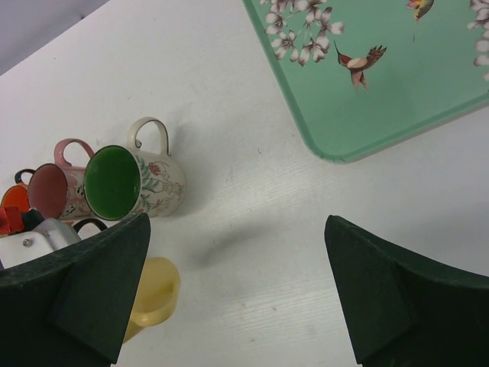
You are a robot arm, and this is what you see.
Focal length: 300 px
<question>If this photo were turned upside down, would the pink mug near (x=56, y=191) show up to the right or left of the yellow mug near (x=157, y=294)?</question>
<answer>right</answer>
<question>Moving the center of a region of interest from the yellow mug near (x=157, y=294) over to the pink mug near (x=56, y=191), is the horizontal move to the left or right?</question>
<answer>left</answer>
